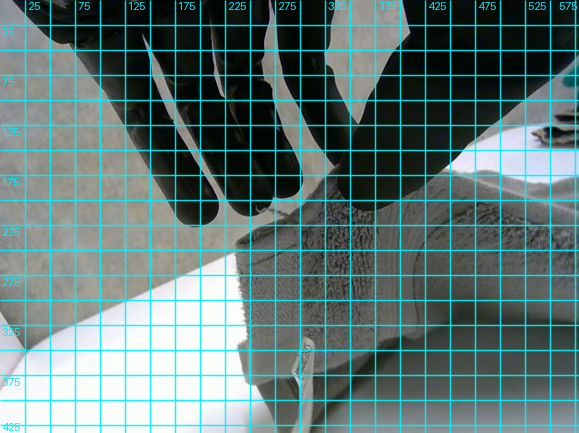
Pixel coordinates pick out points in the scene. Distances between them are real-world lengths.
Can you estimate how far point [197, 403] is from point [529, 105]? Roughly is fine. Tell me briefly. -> About 42 in, straight-line.
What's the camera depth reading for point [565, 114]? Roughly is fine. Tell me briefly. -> About 26 in from the camera.
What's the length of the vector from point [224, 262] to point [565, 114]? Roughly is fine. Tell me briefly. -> 28 in or so.
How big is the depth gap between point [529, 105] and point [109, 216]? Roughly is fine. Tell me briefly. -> Roughly 13 in.
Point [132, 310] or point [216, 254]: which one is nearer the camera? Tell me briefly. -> Looks like point [132, 310].
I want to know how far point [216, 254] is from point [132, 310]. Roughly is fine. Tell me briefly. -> About 7 in, straight-line.
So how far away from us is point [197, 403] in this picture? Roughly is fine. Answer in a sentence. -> It's roughly 14 in from the lens.
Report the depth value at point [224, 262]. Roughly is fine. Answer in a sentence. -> That's 27 in.
